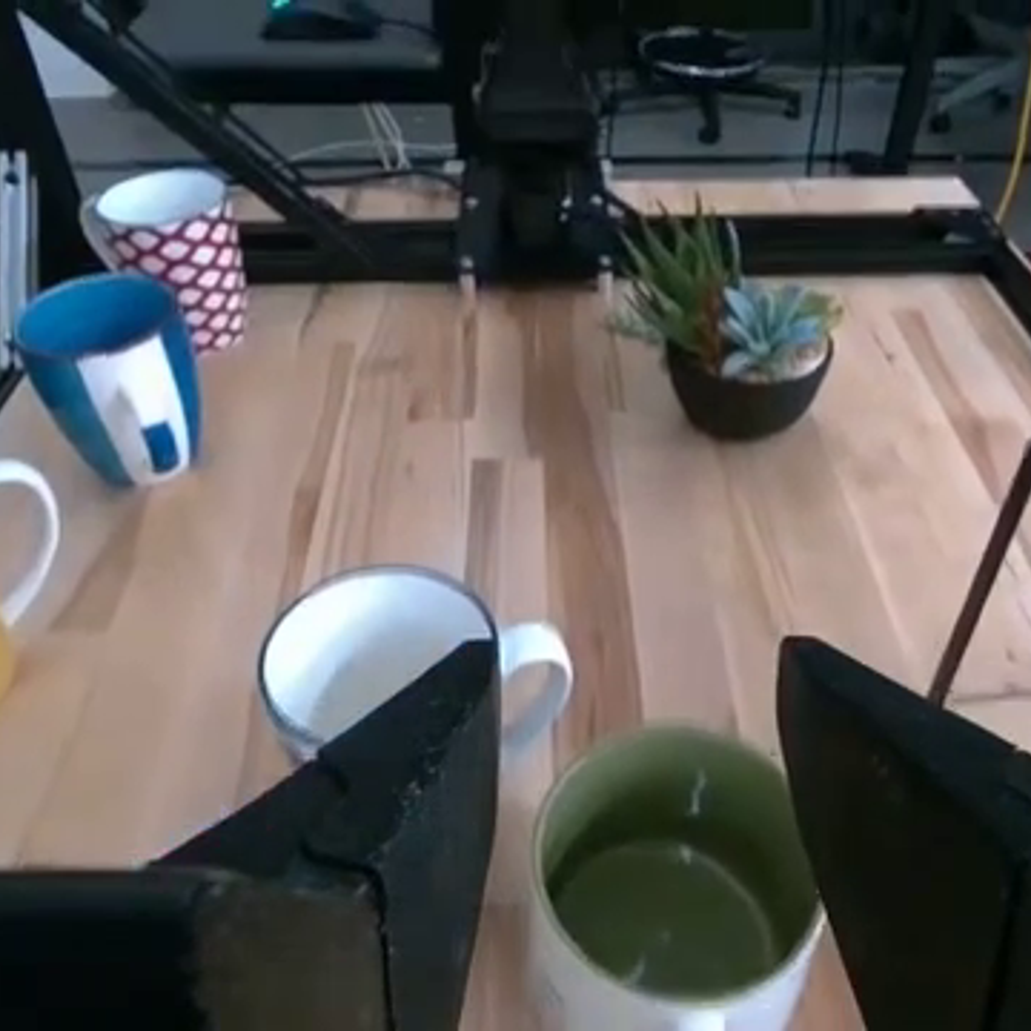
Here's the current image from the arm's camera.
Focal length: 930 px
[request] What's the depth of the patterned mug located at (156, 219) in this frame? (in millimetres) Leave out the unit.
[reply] 600
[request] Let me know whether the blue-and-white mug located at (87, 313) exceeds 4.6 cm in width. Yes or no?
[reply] yes
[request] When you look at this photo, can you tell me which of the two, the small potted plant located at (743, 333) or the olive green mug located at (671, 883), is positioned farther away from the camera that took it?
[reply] small potted plant
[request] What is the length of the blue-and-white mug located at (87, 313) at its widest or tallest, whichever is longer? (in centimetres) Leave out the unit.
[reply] 12.2
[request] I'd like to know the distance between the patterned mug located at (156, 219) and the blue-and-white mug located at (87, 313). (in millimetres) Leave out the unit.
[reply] 111
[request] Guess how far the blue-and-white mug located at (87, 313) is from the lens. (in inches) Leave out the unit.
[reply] 20.5
